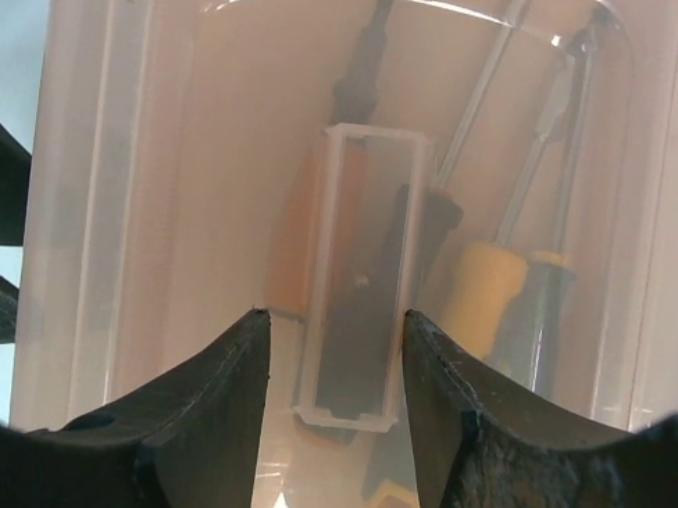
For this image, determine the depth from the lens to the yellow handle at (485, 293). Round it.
about 8in
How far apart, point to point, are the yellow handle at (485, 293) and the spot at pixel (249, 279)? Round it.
about 3in
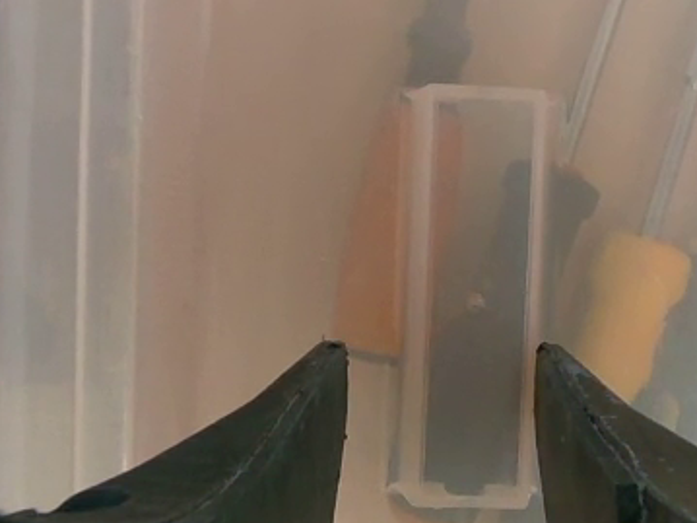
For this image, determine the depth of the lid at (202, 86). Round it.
about 7in
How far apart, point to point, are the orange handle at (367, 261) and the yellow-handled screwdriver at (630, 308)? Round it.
about 3in
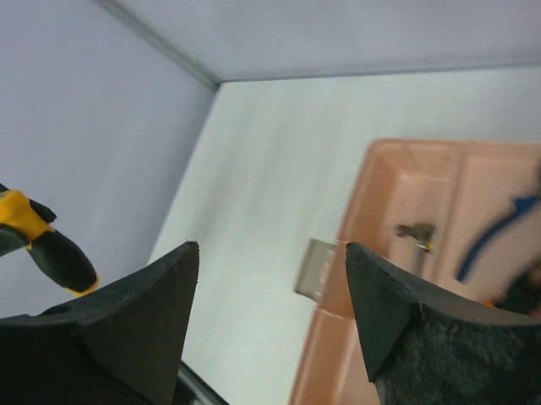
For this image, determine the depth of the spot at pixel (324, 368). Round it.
about 19in
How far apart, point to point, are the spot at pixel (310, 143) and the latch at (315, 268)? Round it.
about 12in
